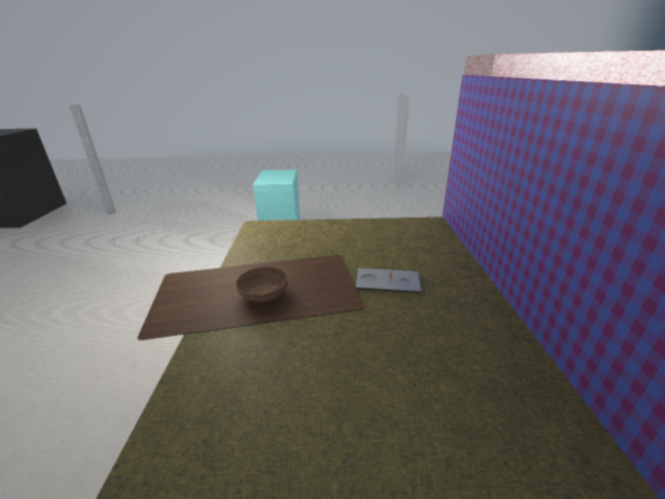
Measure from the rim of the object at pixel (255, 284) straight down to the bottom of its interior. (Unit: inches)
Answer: roughly 1.7 inches
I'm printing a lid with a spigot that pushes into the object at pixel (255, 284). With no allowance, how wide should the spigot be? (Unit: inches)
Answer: roughly 5.7 inches
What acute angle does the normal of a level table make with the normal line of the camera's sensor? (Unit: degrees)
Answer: roughly 62 degrees
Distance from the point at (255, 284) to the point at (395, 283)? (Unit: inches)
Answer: roughly 16.7 inches
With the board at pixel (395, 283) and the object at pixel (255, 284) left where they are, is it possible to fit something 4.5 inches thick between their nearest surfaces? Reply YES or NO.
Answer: YES
